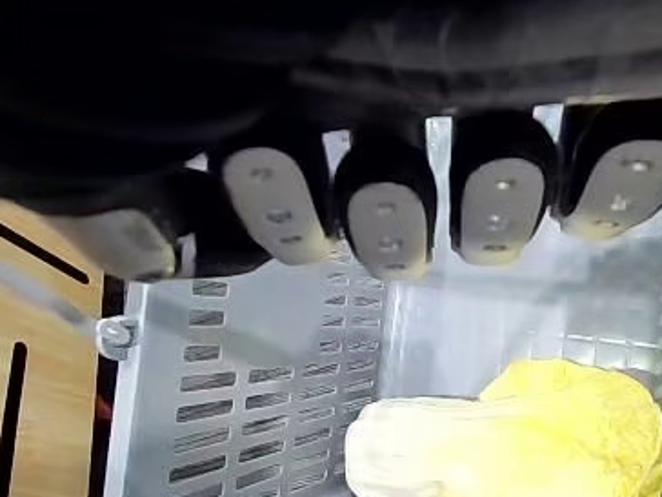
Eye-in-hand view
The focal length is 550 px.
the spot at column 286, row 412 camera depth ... 32cm
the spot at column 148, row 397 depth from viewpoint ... 25cm
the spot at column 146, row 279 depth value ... 10cm
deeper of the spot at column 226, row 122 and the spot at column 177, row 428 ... the spot at column 177, row 428
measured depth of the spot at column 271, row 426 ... 31cm
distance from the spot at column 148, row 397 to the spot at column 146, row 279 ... 17cm
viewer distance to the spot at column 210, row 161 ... 8cm
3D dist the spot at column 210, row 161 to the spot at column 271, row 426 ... 26cm
